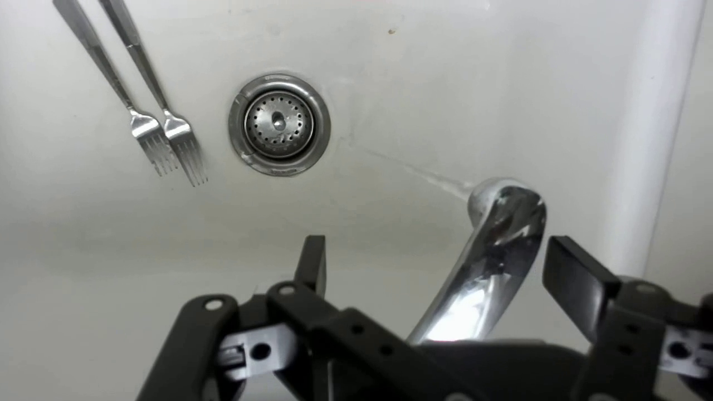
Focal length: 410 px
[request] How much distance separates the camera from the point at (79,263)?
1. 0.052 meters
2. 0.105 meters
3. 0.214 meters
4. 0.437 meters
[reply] 4. 0.437 meters
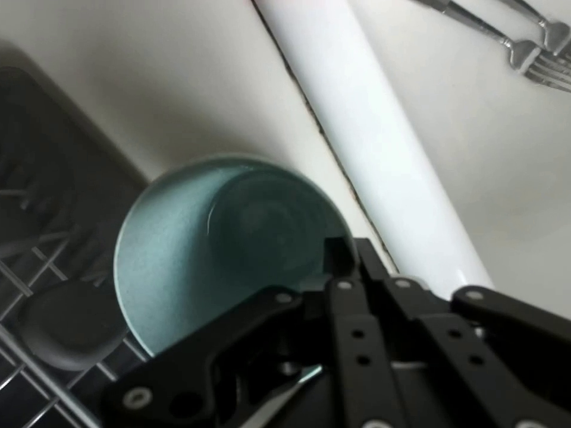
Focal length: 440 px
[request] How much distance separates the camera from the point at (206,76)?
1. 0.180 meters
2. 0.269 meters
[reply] 2. 0.269 meters
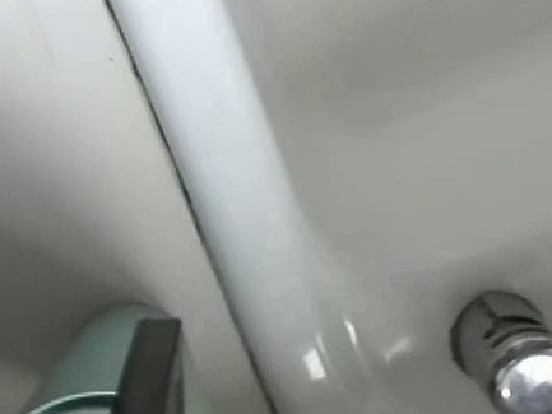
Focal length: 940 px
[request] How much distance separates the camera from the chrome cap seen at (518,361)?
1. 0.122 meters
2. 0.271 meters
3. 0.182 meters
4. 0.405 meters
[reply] 4. 0.405 meters
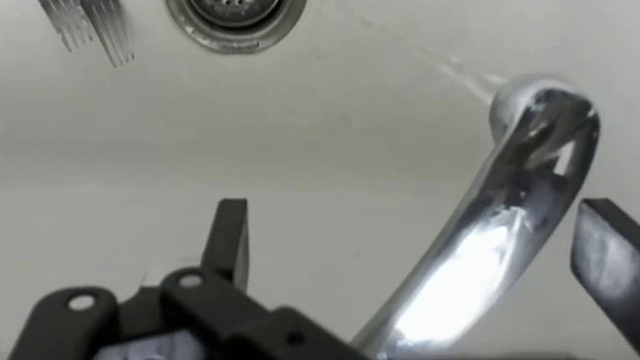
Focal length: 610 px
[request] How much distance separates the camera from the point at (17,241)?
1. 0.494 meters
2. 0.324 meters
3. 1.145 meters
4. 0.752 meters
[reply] 1. 0.494 meters
